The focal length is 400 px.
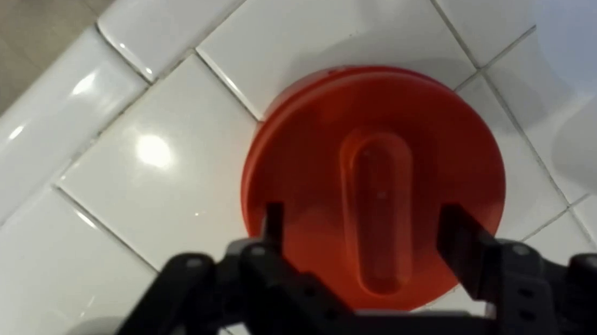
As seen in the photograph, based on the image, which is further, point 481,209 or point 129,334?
point 481,209

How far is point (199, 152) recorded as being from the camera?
0.734 ft

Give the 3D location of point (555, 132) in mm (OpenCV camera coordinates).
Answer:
(152, -20, 237)

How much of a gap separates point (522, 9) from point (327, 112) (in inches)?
5.35

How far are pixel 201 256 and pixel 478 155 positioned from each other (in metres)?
0.123

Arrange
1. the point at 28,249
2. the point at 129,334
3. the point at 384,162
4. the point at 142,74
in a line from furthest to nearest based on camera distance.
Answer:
the point at 28,249, the point at 142,74, the point at 384,162, the point at 129,334

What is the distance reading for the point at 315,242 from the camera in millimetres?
176

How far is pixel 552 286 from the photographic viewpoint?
113 mm

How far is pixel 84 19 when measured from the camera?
42.71 inches

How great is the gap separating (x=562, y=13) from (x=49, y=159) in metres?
0.290

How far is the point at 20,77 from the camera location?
1115mm

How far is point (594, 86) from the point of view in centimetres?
23.1

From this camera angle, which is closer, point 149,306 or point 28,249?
point 149,306

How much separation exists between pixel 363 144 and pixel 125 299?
0.620 feet

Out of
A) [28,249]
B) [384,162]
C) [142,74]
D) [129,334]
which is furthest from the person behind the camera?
[28,249]

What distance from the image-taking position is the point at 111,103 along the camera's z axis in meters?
0.211

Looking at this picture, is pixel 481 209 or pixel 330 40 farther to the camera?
pixel 330 40

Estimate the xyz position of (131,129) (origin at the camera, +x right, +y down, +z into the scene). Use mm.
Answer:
(-92, -21, 217)

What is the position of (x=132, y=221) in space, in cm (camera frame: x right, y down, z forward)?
(-9.9, 3.2, 23.3)

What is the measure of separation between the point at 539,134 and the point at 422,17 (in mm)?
101

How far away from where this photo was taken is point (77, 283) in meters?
0.243

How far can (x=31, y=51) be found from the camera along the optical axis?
1.096 m

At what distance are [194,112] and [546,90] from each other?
199mm
